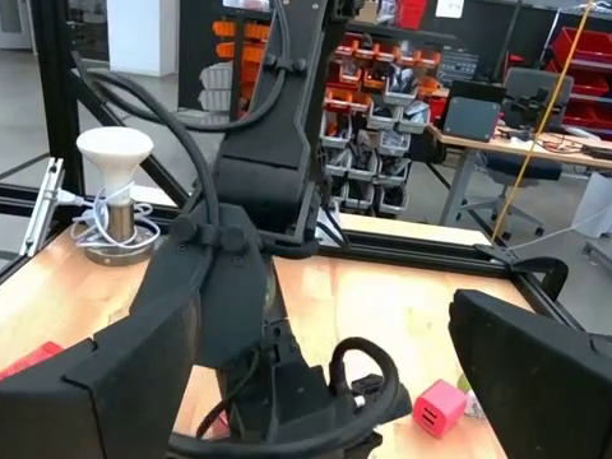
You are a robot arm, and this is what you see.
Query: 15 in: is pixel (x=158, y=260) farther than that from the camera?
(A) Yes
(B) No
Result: (B) No
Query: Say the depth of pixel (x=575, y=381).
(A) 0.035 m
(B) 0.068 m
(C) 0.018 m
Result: (B) 0.068 m
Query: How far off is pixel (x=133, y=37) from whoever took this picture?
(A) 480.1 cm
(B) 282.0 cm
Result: (A) 480.1 cm
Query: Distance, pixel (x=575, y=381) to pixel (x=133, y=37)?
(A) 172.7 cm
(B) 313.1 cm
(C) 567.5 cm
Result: (C) 567.5 cm
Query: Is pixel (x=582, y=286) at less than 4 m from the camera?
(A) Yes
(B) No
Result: (A) Yes
